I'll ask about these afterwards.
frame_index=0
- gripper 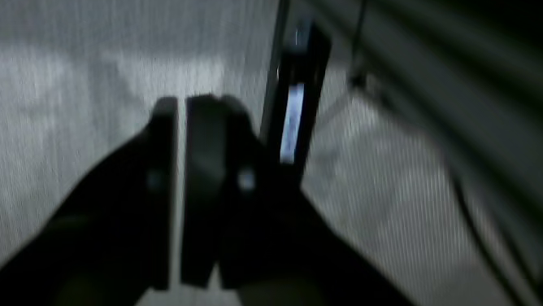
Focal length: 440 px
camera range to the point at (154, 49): 0.323 m.
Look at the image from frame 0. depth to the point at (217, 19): 0.317 m.
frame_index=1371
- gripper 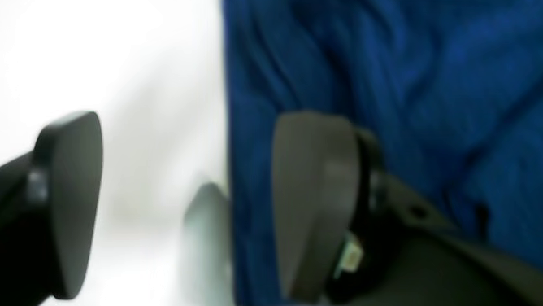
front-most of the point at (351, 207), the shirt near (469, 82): The point at (351, 207).
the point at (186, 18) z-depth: 0.172 m.
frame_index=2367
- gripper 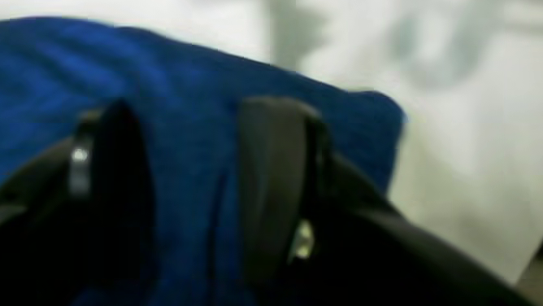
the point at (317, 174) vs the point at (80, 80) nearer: The point at (317, 174).
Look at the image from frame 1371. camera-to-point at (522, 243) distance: 0.181 m.
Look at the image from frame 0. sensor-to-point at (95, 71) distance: 0.327 m.
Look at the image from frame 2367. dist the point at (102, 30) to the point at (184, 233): 0.077 m.
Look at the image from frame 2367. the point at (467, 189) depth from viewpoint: 0.147 m.
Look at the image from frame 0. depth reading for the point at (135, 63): 0.327 m.
